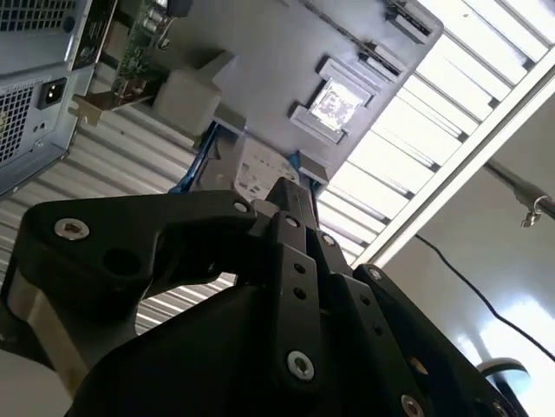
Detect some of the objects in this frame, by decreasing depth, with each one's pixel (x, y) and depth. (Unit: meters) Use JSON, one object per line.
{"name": "metal computer case", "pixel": [32, 138], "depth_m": 0.295}
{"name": "green circuit board", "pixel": [136, 63], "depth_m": 0.254}
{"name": "blue cable", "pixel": [184, 185], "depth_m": 0.219}

